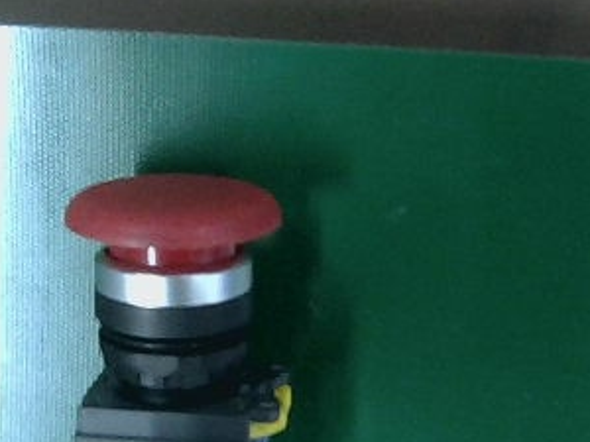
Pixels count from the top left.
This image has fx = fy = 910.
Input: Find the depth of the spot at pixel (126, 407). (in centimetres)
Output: Around 15.6 cm
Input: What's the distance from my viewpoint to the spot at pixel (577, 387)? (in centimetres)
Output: Around 18.4 cm
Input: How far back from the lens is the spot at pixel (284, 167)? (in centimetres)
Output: Around 18.4 cm
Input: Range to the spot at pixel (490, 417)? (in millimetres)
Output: Around 186 mm
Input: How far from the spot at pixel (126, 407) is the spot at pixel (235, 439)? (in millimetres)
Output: Around 20 mm
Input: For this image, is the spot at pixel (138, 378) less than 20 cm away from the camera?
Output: Yep
